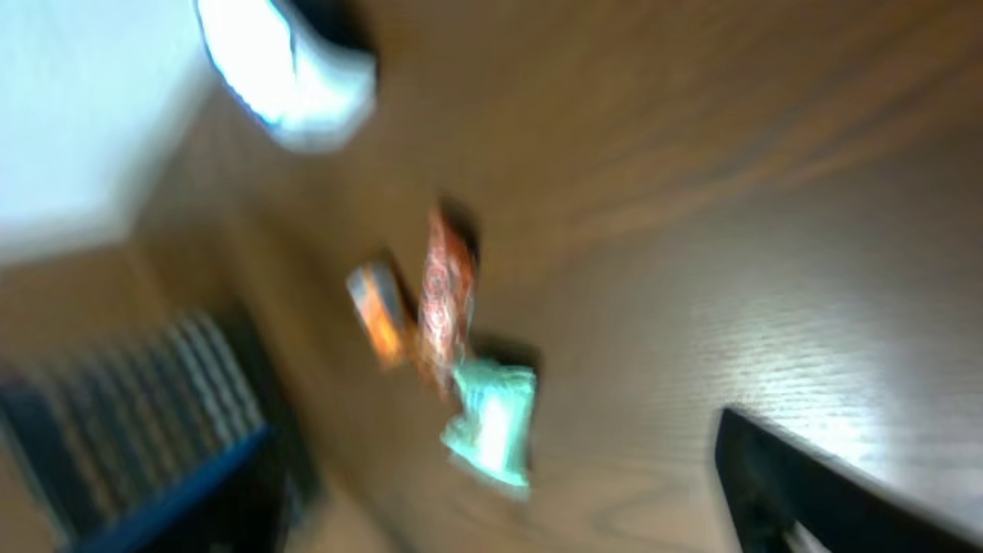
Q: In 3D, how far are the fingertips from the red snack packet seen at (452, 263) in inches?
A: 12.1 in
Q: Report the depth value at the green packet seen at (486, 435). Use inches.
A: 16.2 in
